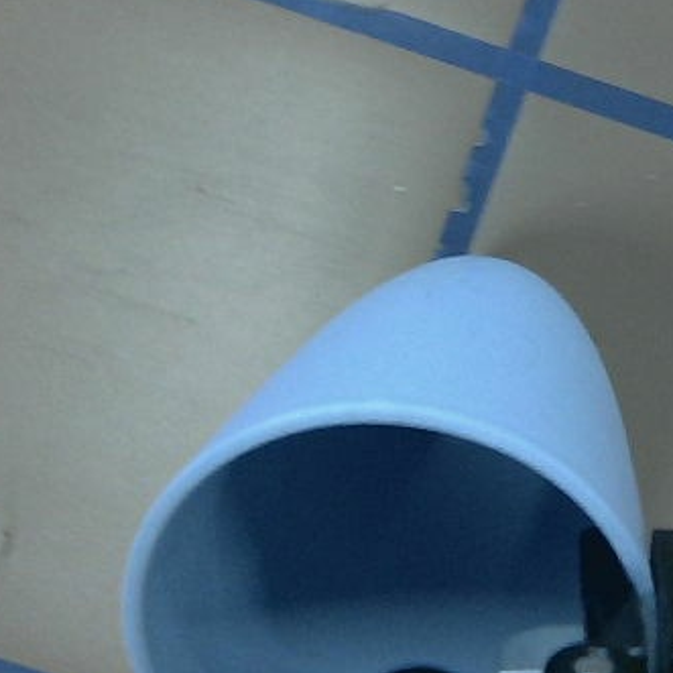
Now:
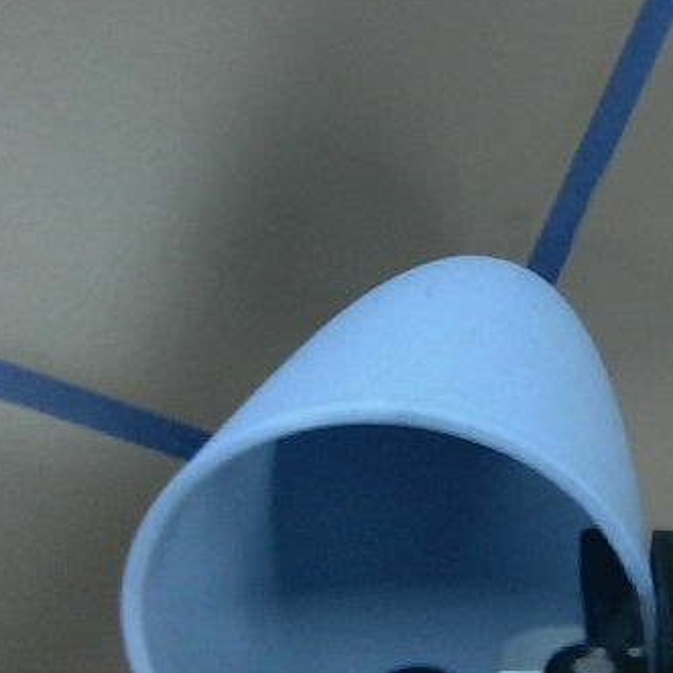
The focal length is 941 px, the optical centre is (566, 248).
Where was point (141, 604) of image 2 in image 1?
moved
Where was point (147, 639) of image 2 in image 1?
moved
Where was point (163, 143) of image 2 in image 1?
out of view
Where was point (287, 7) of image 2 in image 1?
out of view
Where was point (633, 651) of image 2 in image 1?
on the gripper
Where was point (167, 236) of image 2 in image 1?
out of view
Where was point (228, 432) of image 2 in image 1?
moved
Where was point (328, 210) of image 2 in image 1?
out of view
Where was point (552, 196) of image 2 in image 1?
out of view
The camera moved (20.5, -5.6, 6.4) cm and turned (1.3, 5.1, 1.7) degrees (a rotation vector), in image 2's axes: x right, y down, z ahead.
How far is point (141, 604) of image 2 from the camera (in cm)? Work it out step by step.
Same point in image 1: it moved, so can't triangulate
Depth ≈ 13.8 cm
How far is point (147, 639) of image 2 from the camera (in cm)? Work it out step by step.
Same point in image 1: it moved, so can't triangulate
Depth ≈ 13.9 cm
